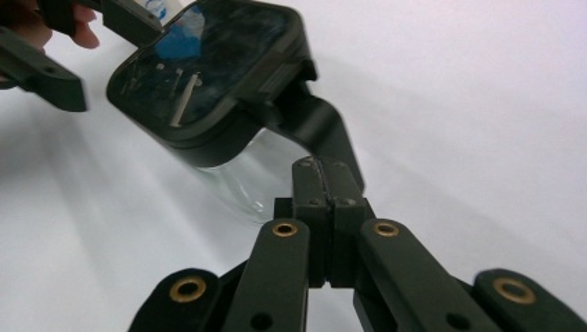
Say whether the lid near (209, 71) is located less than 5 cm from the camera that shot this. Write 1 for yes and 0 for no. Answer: 0
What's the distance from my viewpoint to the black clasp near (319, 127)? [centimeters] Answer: 10.9 cm.
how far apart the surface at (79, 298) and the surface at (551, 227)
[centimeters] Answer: 25.8 cm.
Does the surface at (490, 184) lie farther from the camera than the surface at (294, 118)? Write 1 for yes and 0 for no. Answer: 1
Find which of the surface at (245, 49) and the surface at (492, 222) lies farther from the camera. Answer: The surface at (492, 222).
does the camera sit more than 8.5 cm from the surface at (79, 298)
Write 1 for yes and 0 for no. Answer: 1
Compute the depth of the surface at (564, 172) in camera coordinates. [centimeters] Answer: 14.6 cm.
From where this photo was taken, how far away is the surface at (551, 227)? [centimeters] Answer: 13.5 cm.
